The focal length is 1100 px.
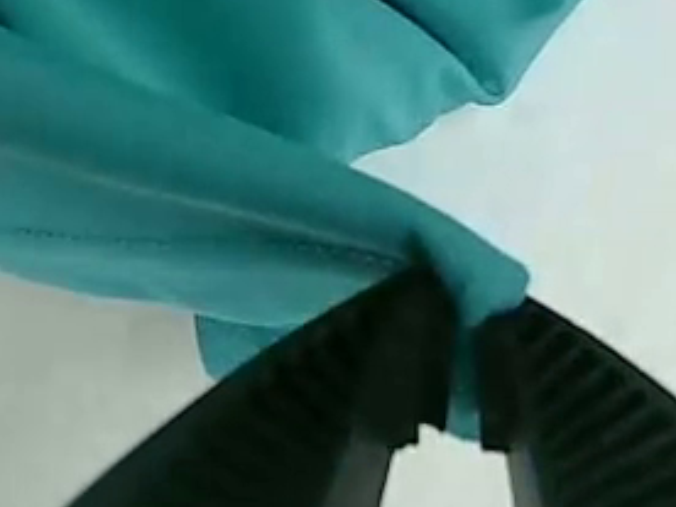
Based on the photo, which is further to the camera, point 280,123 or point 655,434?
point 280,123

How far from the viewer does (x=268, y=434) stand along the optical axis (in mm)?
106

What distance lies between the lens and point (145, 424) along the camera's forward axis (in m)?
0.202

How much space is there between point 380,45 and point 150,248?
4.7cm

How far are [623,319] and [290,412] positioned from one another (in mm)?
104

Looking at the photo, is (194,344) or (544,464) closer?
(544,464)

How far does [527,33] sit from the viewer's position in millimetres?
177

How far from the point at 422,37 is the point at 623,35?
0.038 meters

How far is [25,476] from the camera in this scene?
20.4 centimetres

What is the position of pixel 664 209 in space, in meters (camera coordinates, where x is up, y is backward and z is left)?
(0.008, -0.193, -0.058)

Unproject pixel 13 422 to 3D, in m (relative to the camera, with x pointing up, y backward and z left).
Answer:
(-0.028, -0.203, 0.054)

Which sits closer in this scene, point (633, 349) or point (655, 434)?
point (655, 434)

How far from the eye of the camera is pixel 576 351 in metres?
0.119

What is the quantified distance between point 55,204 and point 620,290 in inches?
3.78

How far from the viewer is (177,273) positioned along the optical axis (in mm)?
176

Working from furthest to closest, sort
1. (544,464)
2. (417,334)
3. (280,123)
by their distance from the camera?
(280,123)
(417,334)
(544,464)

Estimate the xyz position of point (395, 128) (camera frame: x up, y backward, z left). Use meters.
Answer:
(0.021, -0.183, -0.009)

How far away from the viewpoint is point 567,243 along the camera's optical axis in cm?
19.5

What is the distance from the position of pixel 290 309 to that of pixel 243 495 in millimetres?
76

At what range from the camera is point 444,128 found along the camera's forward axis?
0.630 feet

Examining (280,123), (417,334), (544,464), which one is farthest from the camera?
(280,123)

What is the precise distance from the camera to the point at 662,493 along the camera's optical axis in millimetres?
95

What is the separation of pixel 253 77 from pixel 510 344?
74mm
